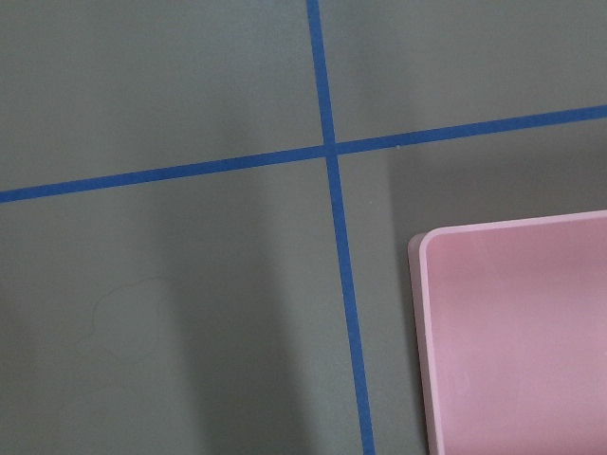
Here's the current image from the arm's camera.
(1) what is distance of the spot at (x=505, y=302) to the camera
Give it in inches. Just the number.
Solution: 14.6
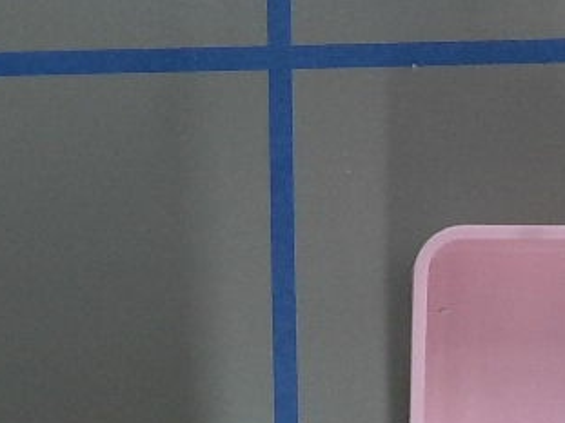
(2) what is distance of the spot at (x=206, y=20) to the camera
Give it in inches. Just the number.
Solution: 14.1
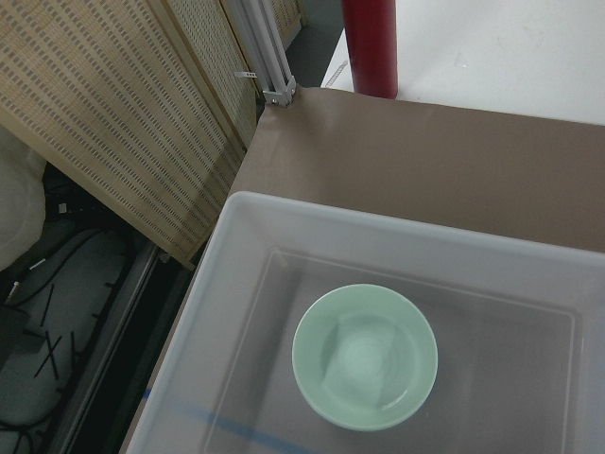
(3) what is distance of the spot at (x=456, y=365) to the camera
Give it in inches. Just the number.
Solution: 15.1
